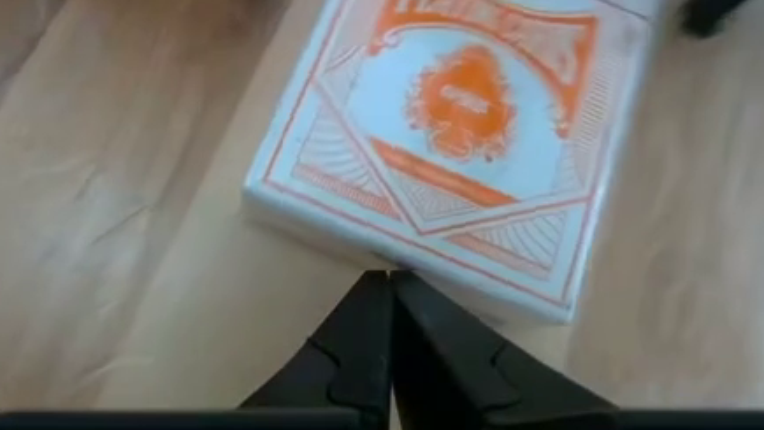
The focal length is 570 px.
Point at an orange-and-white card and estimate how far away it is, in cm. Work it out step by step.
Location: (438, 151)
Opposite edges: (319, 18), (618, 135)
Span in the image = √((618 − 319)² + (135 − 18)²) = 321 px
Physical span ≈ 6.5 cm
Distance from the camera = focal length × physical span / span in the image = 570 × 6.5 / 321 = 11.5 cm
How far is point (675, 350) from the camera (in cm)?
12.9
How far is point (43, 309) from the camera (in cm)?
10.9
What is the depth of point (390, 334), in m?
0.079
